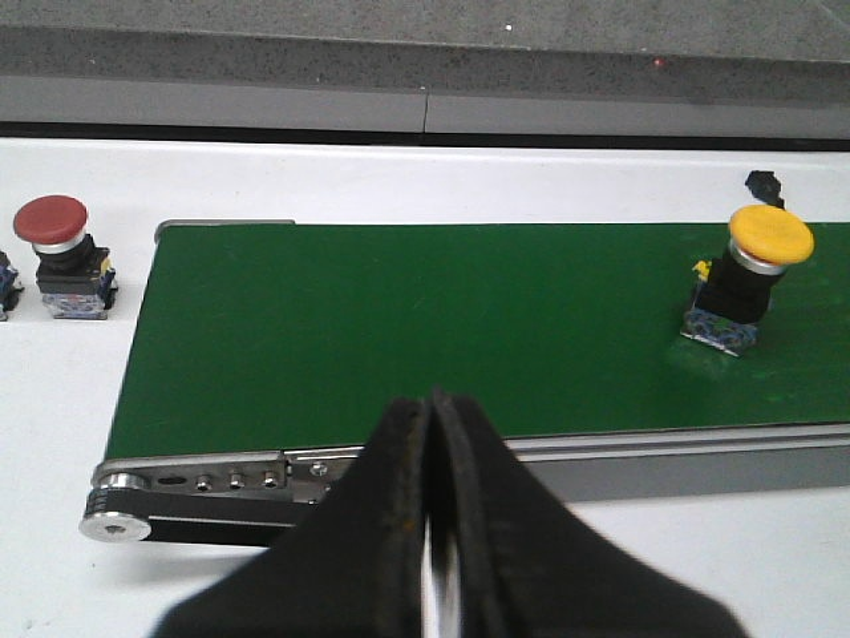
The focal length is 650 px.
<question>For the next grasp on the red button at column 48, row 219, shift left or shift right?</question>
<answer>left</answer>
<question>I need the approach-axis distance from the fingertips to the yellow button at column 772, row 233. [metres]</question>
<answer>0.212</answer>
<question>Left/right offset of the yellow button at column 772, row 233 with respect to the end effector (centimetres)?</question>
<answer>right 17.2</answer>
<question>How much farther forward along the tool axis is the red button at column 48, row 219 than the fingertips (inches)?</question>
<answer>10.5</answer>
